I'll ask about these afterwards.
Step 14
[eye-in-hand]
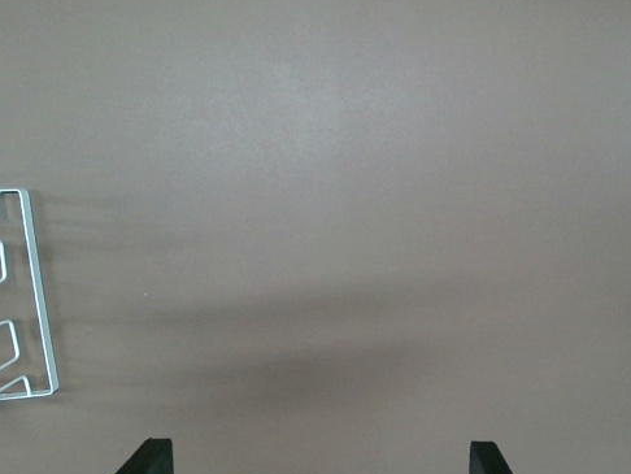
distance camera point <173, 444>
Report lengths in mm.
591
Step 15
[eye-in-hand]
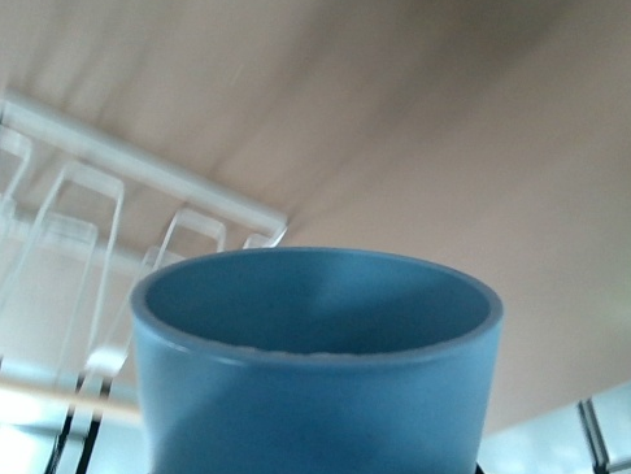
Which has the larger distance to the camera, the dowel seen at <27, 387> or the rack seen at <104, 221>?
rack
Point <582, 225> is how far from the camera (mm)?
440
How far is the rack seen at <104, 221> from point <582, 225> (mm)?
427
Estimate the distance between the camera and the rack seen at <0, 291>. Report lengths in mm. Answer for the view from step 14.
569
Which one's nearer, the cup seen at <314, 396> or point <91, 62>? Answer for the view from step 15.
cup seen at <314, 396>
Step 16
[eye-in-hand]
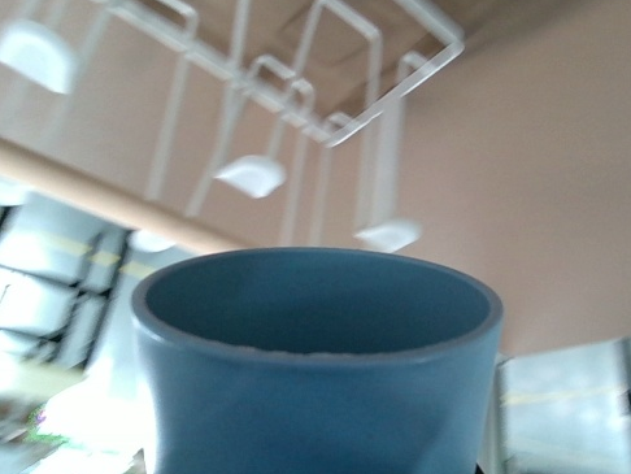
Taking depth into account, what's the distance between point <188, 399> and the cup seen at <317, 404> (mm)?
21
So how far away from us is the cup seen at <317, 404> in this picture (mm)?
74
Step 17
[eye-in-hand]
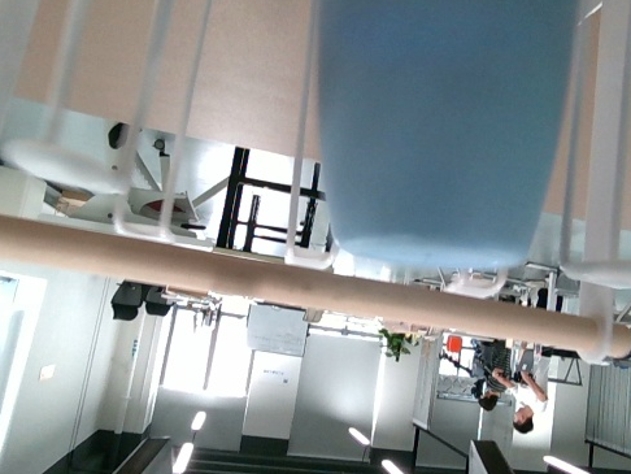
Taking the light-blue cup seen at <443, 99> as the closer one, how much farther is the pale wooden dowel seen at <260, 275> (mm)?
34
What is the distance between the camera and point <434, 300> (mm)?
175
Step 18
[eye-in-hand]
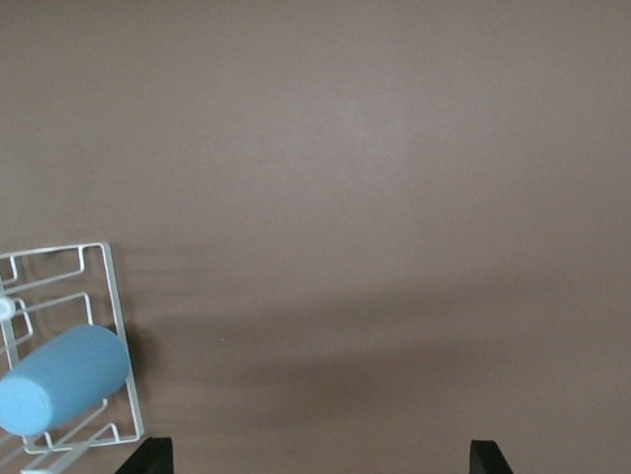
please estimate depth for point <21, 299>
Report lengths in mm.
582
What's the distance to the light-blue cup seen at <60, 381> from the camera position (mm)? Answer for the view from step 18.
458
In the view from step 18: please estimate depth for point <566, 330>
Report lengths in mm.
524
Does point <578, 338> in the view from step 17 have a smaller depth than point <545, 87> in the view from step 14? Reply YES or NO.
YES
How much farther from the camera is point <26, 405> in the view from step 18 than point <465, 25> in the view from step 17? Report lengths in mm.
307
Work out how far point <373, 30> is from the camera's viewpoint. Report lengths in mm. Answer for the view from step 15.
313
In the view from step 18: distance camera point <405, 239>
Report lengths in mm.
534
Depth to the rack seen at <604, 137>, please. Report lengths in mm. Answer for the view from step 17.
191
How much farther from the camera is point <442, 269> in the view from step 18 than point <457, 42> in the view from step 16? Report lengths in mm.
219
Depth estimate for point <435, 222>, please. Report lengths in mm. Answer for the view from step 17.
133
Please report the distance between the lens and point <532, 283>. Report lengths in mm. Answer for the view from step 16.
601
